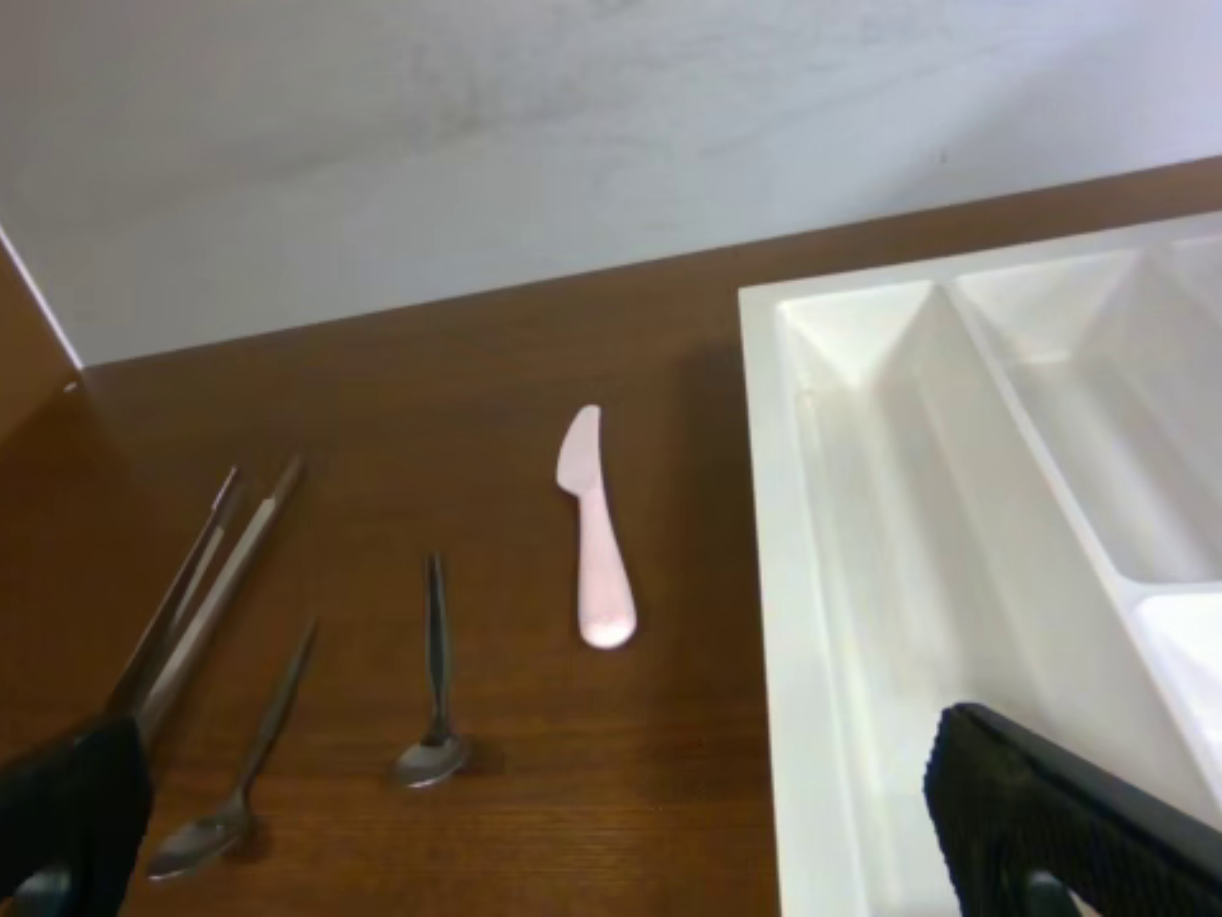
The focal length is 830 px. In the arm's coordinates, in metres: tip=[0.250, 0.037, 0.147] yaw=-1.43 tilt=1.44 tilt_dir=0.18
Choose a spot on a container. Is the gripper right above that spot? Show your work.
Container: at (849, 587)
Where the gripper would land: below the picture
Error right in the picture: about 0.077 m
Error up in the picture: about 0.167 m
Picture right, in the arm's axes = (cos(yaw), sin(yaw)) = (cos(-1.43), sin(-1.43)) = (0.140, -0.990)
Picture up, in the arm's axes = (-sin(yaw), cos(yaw)) = (0.990, 0.140)
Move = error right * picture right + error up * picture up = 0.077 * (0.140, -0.990) + 0.167 * (0.990, 0.140) = (0.176, -0.053) m
Goal = tip + move = (0.250, 0.037) + (0.176, -0.053) = (0.426, -0.016) m
Length of the move = sqrt(0.176^2 + (-0.053)^2) = 0.184 m
Lined up (within 0.02 m)? 0.184 >= 0.02, so no
